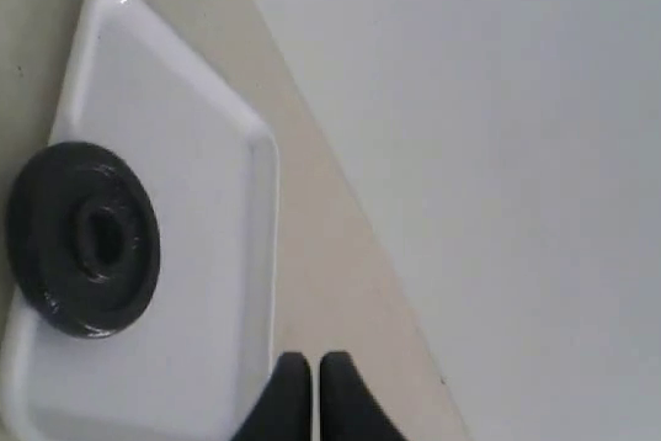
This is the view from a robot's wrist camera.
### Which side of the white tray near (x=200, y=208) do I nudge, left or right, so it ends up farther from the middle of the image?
right

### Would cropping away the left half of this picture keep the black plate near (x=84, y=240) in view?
no

